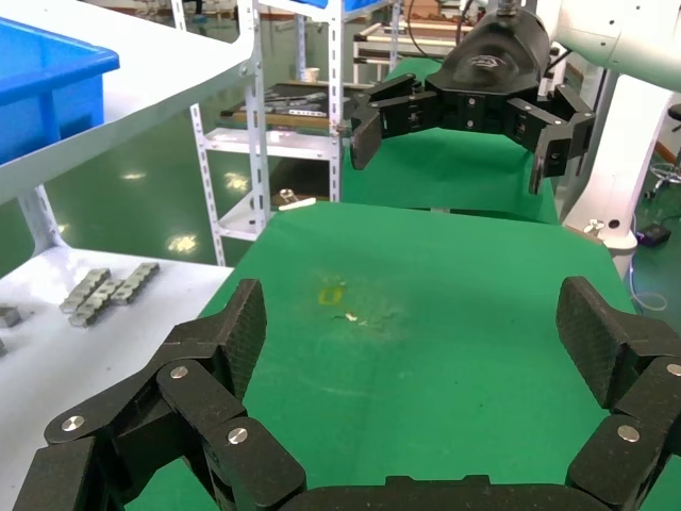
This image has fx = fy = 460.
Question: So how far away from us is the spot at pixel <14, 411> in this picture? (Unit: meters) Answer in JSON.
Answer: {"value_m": 0.623}

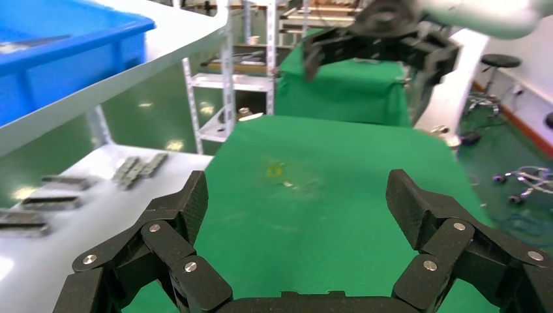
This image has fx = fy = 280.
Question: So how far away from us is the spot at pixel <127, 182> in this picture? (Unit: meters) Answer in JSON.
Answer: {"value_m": 0.745}

